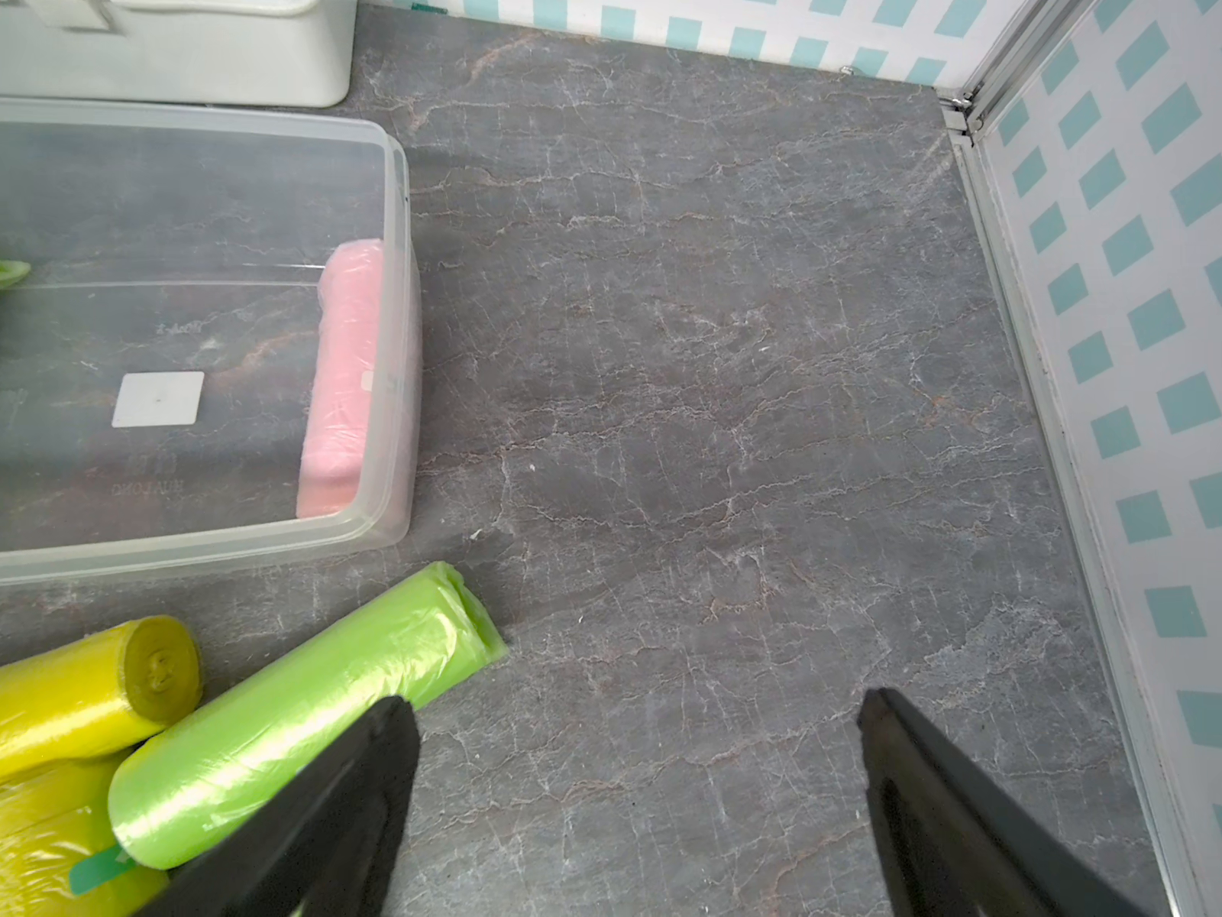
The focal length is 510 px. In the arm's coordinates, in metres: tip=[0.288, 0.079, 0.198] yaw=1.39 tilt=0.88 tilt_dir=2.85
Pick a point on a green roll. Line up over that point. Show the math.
Green roll: pixel (307, 716)
Spot straight below the gripper: (586, 703)
Gap right in the picture ≈ -0.119 m
Gap up in the picture ≈ -0.004 m
Picture right, in the arm's axes = (cos(yaw), sin(yaw)) = (cos(1.39), sin(1.39)) = (0.180, 0.984)
Picture up, in the arm's axes = (-sin(yaw), cos(yaw)) = (-0.984, 0.180)
Move = gap right × picture right + gap up × picture up = -0.119 × (0.180, 0.984) + (-0.004) × (-0.984, 0.180) = (-0.017, -0.118) m
Target = tip + move = (0.288, 0.079) + (-0.017, -0.118) = (0.271, -0.039) m
Length of the move = √((-0.017)² + (-0.118)²) = 0.119 m
Lined up before the move (within 0.02 m)? 0.119 ≥ 0.02, so no
